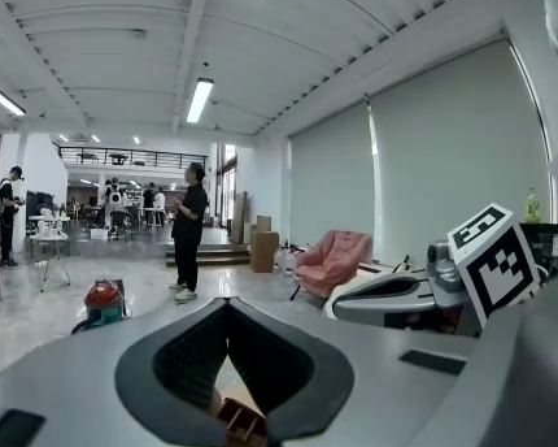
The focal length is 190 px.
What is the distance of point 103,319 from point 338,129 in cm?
351.2

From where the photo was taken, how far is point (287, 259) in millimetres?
3171

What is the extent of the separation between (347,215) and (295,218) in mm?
1123

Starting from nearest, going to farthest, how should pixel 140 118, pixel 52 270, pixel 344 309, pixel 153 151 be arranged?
1. pixel 344 309
2. pixel 52 270
3. pixel 140 118
4. pixel 153 151

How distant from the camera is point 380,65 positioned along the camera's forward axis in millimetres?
1734

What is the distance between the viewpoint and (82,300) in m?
1.392

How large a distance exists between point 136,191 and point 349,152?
189.92 inches

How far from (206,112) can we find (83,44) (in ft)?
7.447

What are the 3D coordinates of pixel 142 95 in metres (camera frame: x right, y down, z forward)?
(-2.011, -1.995, 2.136)

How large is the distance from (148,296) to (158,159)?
3.793 meters

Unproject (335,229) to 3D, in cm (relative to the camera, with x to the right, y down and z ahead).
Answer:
(81.8, 8.9, 292.1)

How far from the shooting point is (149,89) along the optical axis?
2.035m

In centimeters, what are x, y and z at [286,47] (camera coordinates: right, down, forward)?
(20.1, -192.7, 173.6)

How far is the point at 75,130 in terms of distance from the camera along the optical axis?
2.218 m

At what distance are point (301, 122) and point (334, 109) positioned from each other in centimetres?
61.8

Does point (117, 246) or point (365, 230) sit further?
point (117, 246)

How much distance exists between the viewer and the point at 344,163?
2736 mm

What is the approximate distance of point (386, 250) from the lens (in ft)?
7.594

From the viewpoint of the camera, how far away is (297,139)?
351.3 cm

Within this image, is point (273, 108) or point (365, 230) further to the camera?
point (273, 108)

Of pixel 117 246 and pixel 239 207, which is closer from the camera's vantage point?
pixel 117 246

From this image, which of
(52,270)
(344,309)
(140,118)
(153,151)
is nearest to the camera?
(344,309)

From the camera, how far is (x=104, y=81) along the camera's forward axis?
5.133 ft
